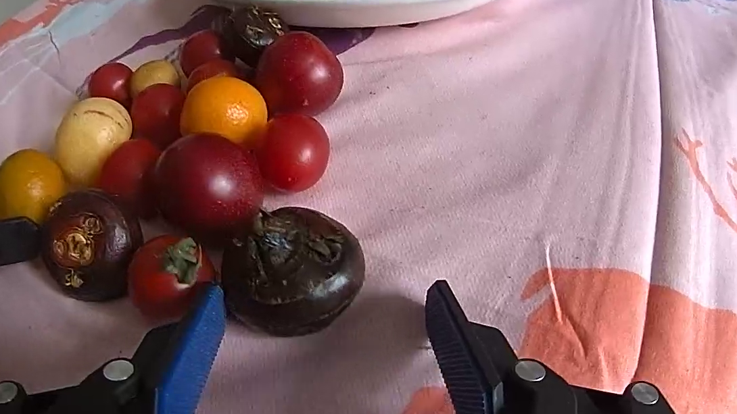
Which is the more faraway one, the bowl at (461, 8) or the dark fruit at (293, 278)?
The bowl
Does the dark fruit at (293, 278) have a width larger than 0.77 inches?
Yes
